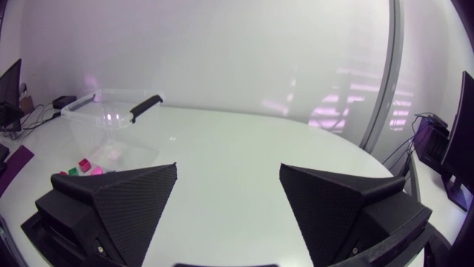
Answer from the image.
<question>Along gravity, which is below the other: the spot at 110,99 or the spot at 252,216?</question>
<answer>the spot at 252,216</answer>
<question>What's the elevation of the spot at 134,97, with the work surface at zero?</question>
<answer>16.0 cm</answer>
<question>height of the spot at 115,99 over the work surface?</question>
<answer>15.0 cm</answer>
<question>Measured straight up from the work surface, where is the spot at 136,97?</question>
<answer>16.1 cm</answer>
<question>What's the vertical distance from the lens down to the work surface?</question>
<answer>30.4 cm</answer>
